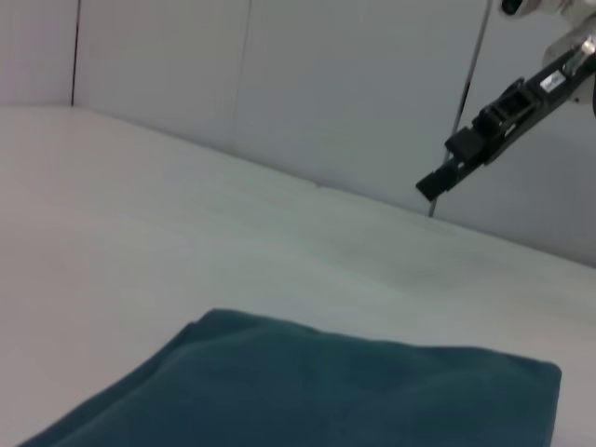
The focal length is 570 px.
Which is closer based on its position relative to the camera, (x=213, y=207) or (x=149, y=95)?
(x=213, y=207)

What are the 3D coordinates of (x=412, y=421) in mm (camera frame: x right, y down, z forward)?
(69, 112, 327)

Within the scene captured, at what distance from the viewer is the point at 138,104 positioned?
1062 mm

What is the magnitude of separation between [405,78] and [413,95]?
0.026 metres

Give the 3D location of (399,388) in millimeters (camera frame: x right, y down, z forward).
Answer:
(68, 102, 357)

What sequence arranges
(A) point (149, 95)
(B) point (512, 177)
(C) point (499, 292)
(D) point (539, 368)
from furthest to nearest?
(A) point (149, 95), (B) point (512, 177), (C) point (499, 292), (D) point (539, 368)

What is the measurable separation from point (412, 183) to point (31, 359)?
61.1 centimetres

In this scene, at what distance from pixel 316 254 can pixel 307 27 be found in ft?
1.417

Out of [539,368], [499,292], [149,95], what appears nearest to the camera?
[539,368]

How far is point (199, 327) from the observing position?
0.392m

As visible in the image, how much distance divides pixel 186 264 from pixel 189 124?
568mm

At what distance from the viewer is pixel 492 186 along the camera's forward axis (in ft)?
2.523

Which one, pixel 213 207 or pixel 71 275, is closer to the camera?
pixel 71 275

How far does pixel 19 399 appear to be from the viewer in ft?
0.957

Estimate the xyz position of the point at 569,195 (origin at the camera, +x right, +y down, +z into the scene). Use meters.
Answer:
(0.350, -0.040, 0.723)

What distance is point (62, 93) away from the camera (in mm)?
1090

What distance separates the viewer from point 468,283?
0.579 metres

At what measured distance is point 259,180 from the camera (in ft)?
2.781

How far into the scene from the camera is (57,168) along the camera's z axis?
0.714 meters

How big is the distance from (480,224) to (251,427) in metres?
0.576

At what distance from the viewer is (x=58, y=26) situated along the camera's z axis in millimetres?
1038

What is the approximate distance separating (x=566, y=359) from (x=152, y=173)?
0.546 meters

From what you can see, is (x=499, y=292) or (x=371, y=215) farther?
(x=371, y=215)
